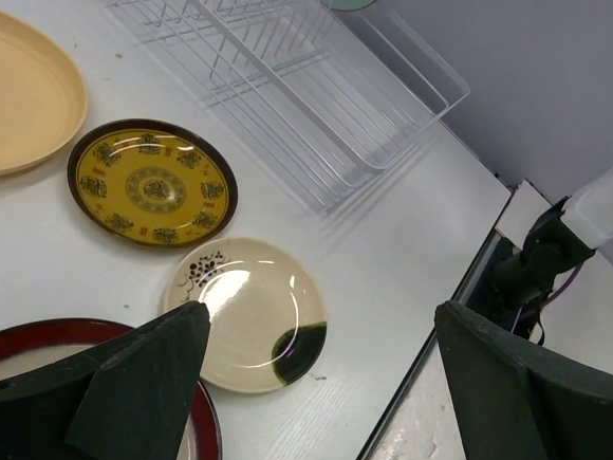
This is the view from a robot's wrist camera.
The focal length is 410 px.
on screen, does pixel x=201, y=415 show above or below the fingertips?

Below.

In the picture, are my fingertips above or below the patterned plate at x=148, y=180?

Below.

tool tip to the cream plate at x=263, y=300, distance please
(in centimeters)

26.0 cm.

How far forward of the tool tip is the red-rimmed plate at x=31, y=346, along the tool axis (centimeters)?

5.2 cm.

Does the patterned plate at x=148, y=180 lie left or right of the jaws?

Left.

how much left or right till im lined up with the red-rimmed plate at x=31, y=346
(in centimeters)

20.9 cm to the left.

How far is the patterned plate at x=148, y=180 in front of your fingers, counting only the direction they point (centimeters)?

23.3 cm.

